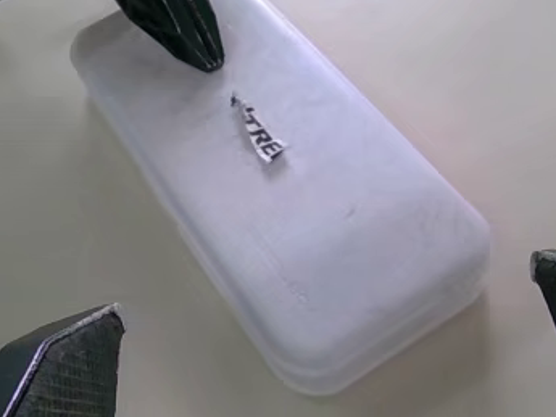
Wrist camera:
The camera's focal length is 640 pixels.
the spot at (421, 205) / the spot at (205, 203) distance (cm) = 8
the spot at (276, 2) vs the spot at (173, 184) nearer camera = spot at (173, 184)
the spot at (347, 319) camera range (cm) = 20
